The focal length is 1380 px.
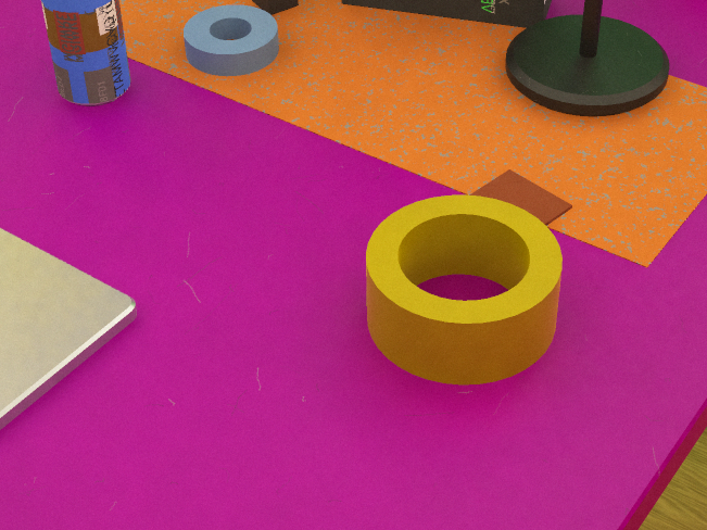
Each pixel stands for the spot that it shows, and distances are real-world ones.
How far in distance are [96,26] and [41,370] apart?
283mm

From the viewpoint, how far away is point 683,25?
1.065 meters

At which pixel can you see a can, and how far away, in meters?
(80, 8), 0.939 meters

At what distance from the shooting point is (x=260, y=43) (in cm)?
101.9

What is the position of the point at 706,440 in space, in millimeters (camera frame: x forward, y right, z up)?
(1891, 484, -241)

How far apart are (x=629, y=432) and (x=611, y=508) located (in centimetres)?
5.5

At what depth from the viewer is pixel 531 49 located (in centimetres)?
100.8

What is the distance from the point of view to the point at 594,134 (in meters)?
0.958

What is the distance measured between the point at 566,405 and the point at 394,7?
432mm

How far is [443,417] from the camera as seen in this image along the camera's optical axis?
763 millimetres

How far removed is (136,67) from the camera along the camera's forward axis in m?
1.034

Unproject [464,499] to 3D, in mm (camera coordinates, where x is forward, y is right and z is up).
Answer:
(720, 58, -122)

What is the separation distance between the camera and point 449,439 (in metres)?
0.751

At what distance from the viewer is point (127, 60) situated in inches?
39.33
